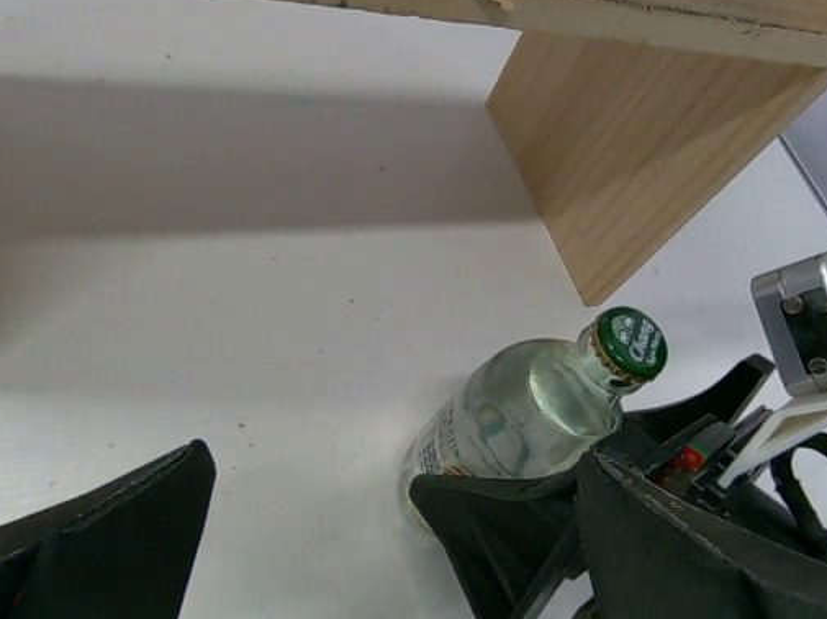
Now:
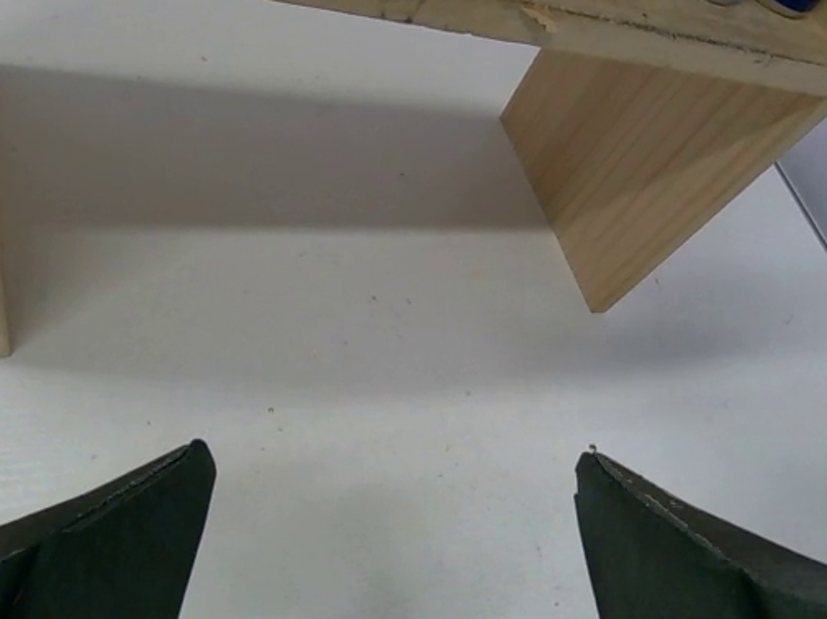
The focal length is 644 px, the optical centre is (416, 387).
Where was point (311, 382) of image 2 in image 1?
[285, 394]
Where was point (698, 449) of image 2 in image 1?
hidden
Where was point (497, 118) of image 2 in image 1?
[482, 105]
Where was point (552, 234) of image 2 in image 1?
[542, 225]
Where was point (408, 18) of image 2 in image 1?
[342, 2]
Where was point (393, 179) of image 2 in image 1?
[372, 174]
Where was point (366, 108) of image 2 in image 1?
[341, 101]
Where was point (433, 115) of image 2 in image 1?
[413, 104]
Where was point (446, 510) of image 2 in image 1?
hidden
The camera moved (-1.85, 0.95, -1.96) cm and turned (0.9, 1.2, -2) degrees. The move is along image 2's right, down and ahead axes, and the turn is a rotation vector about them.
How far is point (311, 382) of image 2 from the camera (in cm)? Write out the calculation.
In image 1: (285, 394)
Lens distortion: small
Without the rotation = (285, 394) rotated by (-0.9, -1.2, 2) degrees = (271, 399)
Disparity in x = 271 − 311 = -40 px
Pixels from centre = 271 − 416 = -145 px
Depth = (focal length × move right − pixels from centre × move ahead) ÷ disparity = (644 × (-1.85) − (-145) × (-1.96)) ÷ (-40) = (-1191.4 − 284.2) ÷ (-40) = -1475.6 ÷ (-40) = 36.9 cm
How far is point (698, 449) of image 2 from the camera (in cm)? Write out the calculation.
In image 1: hidden, so can't triangulate
Estimated depth ≈ 45.4 cm
